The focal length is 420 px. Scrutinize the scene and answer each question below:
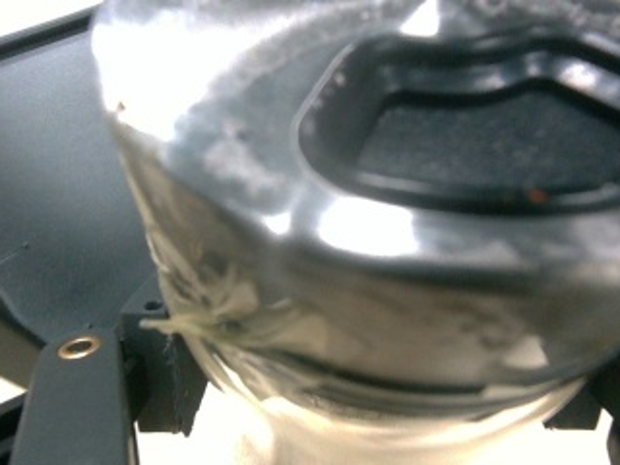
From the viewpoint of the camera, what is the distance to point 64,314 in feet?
0.484

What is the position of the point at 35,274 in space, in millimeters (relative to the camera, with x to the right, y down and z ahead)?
(-103, 16, 156)

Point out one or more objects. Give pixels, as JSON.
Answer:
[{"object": "silver metal lid", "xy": [405, 241]}]

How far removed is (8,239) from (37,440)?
0.144 m

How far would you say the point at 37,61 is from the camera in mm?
234

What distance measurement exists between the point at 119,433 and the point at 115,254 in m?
0.126

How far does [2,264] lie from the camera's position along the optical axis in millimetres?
157

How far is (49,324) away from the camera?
145mm

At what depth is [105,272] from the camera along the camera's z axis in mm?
159

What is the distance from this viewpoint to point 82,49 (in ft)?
0.798

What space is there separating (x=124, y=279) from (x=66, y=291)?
20 mm

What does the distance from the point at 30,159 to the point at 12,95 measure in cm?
5.3

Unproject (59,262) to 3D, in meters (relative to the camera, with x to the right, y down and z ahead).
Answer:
(-0.096, 0.011, 0.159)

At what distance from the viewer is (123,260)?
162 millimetres

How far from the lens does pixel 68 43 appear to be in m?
0.246
